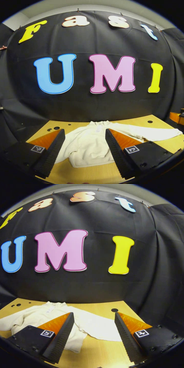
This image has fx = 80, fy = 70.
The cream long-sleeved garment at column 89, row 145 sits 38.9 centimetres from the camera.
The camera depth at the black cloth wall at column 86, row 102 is 61.4 centimetres.
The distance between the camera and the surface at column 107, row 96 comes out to 60.3 centimetres.
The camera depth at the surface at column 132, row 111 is 64.5 centimetres.
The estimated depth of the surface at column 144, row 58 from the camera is 52.1 centimetres.
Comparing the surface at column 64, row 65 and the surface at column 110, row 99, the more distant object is the surface at column 110, row 99.
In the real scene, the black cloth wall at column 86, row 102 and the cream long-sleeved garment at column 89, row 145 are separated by 35.7 centimetres, point to point.
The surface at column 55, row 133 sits 11.7 centimetres from the camera.
